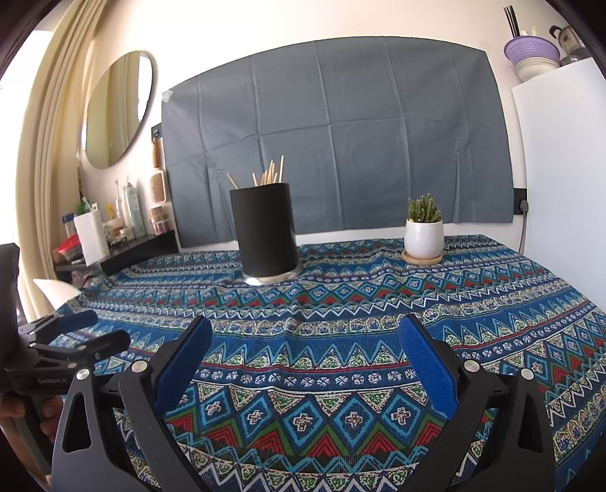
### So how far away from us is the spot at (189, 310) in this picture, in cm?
Approx. 32 cm.

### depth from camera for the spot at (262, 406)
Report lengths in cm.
Approx. 15 cm.

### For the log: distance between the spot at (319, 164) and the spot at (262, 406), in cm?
Approx. 59 cm.

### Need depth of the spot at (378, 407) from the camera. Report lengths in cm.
Approx. 14 cm.

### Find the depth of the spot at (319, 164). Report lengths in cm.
Approx. 61 cm.

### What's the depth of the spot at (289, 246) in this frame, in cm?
Approx. 40 cm.

